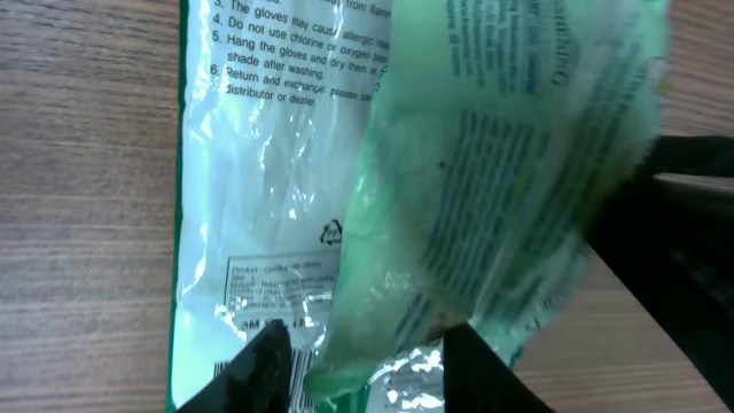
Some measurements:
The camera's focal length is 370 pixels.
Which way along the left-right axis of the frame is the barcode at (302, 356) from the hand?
left
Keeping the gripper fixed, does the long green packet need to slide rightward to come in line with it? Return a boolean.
False
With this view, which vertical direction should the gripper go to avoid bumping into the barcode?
up
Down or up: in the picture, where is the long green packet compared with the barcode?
up
